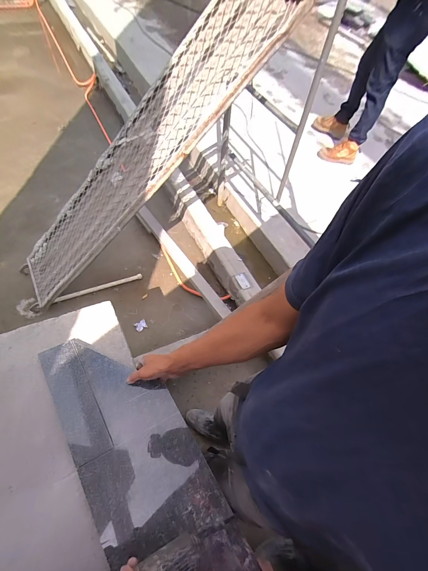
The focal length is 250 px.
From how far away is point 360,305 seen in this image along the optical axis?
0.219 m

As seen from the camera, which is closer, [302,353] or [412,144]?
[412,144]

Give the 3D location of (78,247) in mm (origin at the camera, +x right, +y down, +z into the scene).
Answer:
(-757, -194, 1351)

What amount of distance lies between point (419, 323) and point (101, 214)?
56.79 inches

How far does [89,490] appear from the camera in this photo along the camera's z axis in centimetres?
43.4

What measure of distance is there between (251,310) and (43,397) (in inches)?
21.28

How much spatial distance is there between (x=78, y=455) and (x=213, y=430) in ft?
2.735

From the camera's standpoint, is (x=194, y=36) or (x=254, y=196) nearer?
(x=194, y=36)

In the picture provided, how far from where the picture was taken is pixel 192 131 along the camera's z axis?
3.906 feet

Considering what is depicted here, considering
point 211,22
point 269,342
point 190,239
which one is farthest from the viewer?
point 190,239

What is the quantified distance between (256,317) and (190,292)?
1337 mm

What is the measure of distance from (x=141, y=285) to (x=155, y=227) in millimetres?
417

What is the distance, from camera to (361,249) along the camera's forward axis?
0.765 ft

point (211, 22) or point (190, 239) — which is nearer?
point (211, 22)

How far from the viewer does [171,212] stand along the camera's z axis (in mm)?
2324

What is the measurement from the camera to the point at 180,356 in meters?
0.521

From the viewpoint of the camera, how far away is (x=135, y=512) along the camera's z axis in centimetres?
43.2

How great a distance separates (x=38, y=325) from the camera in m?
0.647

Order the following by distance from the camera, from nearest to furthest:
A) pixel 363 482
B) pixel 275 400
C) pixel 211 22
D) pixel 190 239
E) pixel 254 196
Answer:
pixel 363 482 < pixel 275 400 < pixel 211 22 < pixel 190 239 < pixel 254 196

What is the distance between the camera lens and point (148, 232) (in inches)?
77.25

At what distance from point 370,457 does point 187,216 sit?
6.444ft

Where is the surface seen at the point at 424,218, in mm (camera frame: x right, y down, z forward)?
(134, -39, 198)

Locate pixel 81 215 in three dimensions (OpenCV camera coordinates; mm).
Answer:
(-767, -373, 1424)
